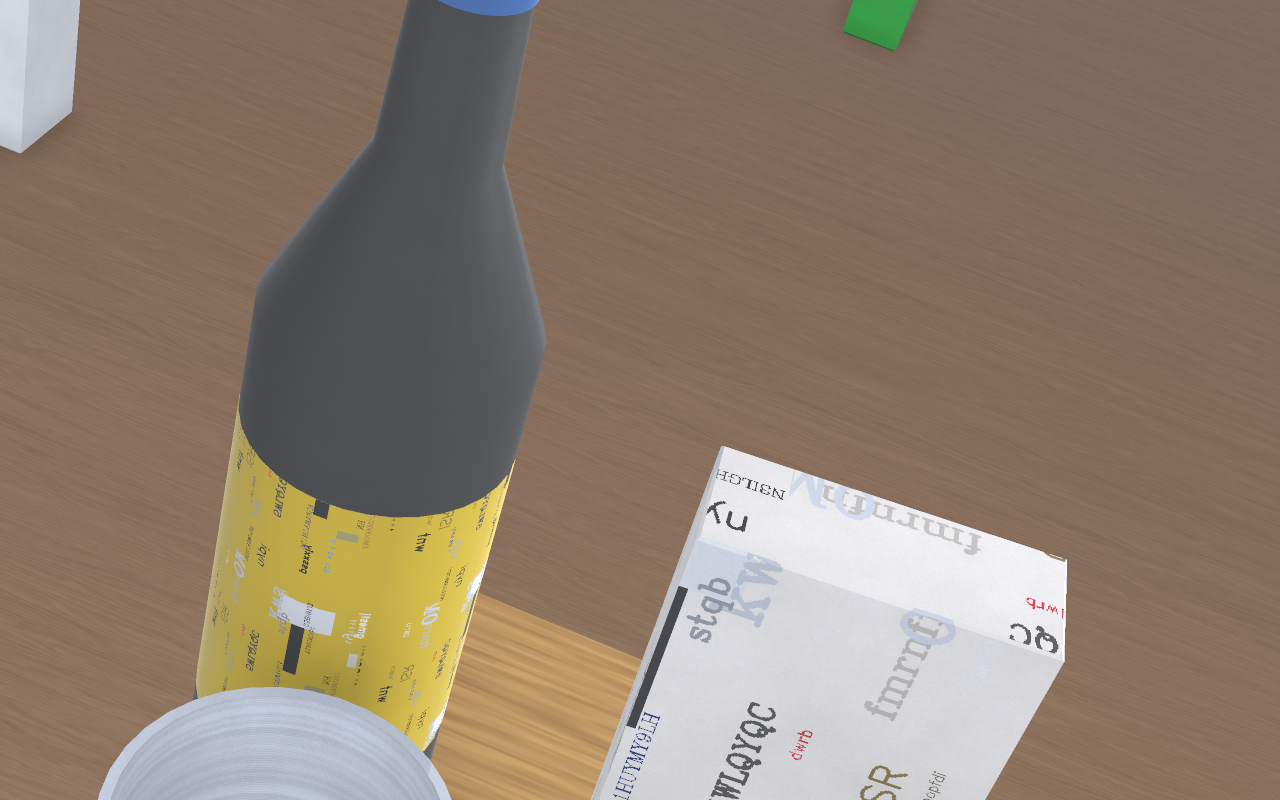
How far back from the lens is the spot at (x=534, y=276) (meters)?
2.26m
Give me the range from the camera to the spot at (x=451, y=725). Give it in meters.
0.64m
So which is further, the spot at (x=880, y=682) or the spot at (x=1183, y=384)?
The spot at (x=1183, y=384)
From the viewpoint of this shot, is the spot at (x=1188, y=174) under 2m away? Reply YES or NO.
NO
The spot at (x=191, y=645) and the spot at (x=358, y=90): which is further from the camera?
The spot at (x=358, y=90)
